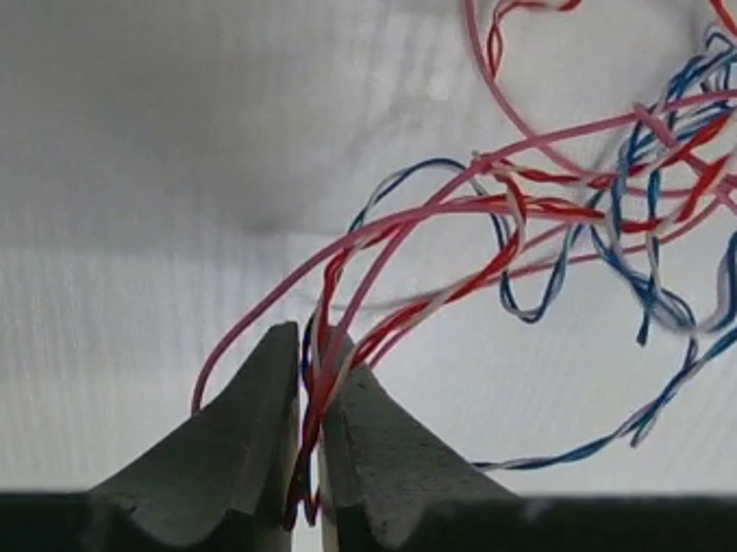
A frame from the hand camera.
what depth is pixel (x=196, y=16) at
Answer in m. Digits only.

0.127

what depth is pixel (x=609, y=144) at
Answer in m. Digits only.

0.156

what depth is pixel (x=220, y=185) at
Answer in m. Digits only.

0.146

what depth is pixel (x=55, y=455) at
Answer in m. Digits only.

0.181

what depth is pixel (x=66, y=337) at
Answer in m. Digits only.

0.161

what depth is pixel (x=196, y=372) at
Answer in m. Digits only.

0.173

